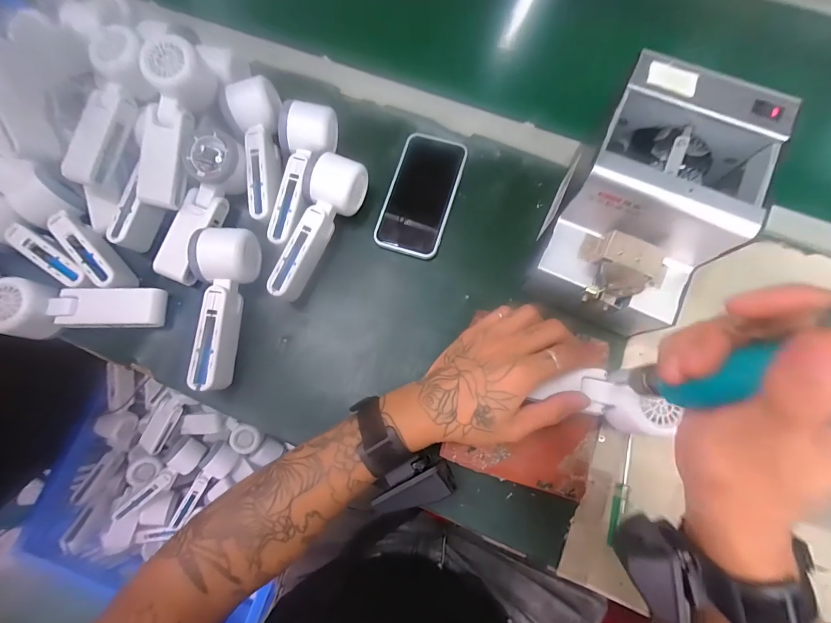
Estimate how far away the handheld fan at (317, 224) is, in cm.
38.7
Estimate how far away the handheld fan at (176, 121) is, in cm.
38.6
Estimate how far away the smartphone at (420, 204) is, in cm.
42.2
